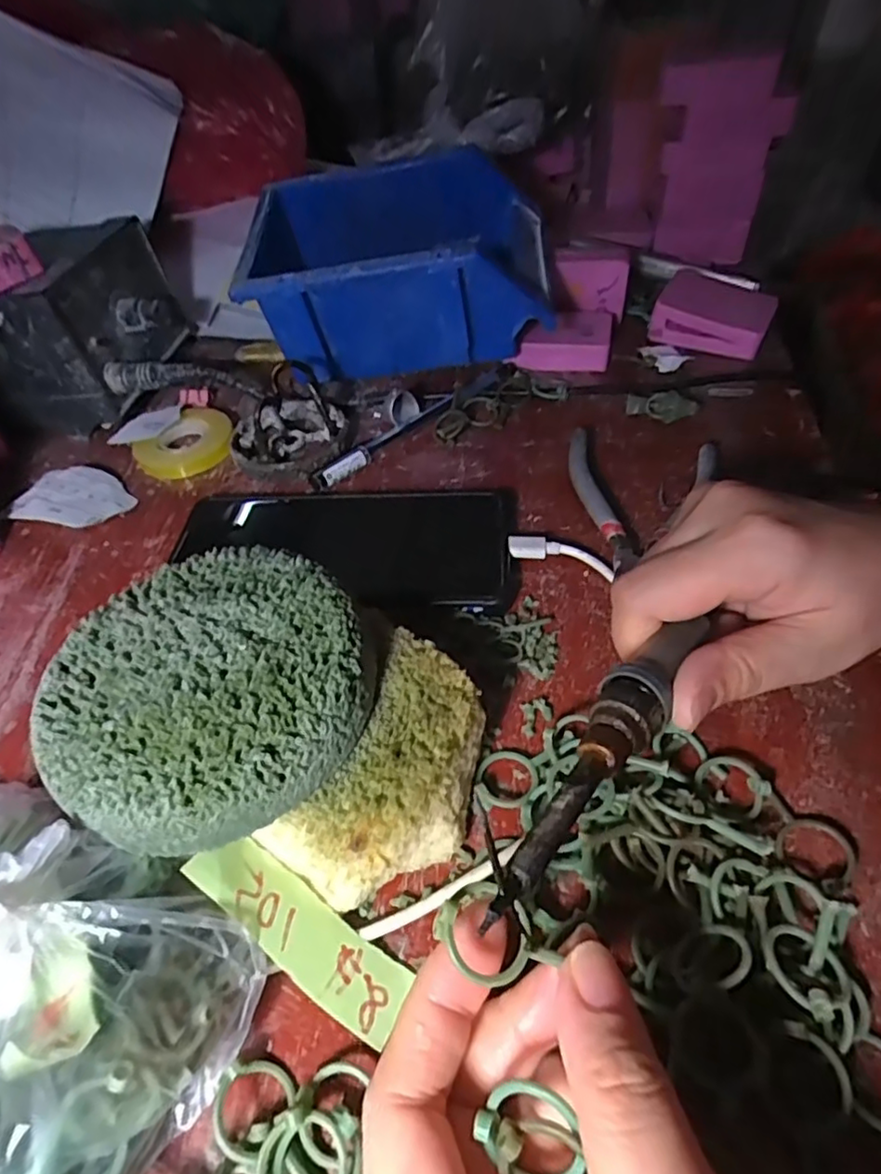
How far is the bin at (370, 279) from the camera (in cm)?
38.7
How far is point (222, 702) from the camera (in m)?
0.186
